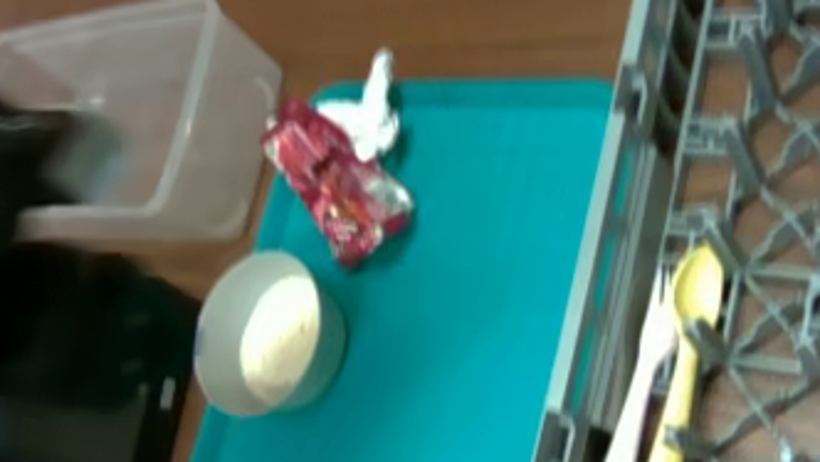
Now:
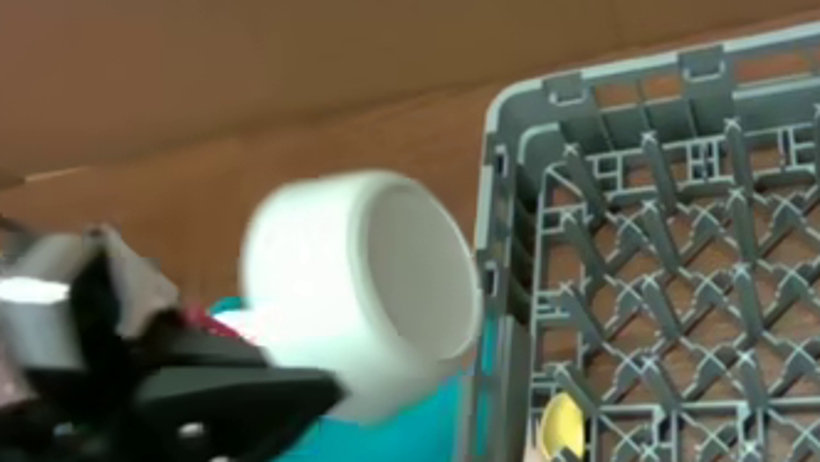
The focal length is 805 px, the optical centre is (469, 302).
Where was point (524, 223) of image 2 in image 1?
[684, 31]
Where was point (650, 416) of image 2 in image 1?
[806, 286]
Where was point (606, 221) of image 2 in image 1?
[788, 37]
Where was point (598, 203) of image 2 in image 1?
[783, 14]
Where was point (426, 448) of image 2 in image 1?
[536, 283]
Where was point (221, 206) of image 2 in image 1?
out of view
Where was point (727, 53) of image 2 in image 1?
out of view
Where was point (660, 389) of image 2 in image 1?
out of view
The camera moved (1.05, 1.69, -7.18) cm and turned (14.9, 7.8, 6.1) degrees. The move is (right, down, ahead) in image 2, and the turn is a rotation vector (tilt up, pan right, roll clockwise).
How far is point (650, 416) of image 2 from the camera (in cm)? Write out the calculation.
Match in image 1: (806, 286)
Lens distortion: small
With the camera's turn undone = (806, 286) rotated by (-14.9, -7.8, -6.1) degrees = (697, 465)
Disparity in y = 465 - 416 = 49 px
Pixels from centre = 465 - 302 = 163 px
Depth = (focal length * move down - pixels from centre * move ahead) / disparity = (805 * 1.69 - 163 * (-7.18)) / 49 = (1360.45 - (-1170.34)) / 49 = 2530.79 / 49 = 51.6 cm
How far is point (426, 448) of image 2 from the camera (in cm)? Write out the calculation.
Match in image 1: (536, 283)
Lens distortion: small
With the camera's turn undone = (536, 283) rotated by (-14.9, -7.8, -6.1) degrees = (435, 494)
Disparity in y = 494 - 448 = 46 px
Pixels from centre = 494 - 302 = 192 px
Depth = (focal length * move down - pixels from centre * move ahead) / disparity = (805 * 1.69 - 192 * (-7.18)) / 46 = (1360.45 - (-1378.56)) / 46 = 2739.01 / 46 = 59.5 cm
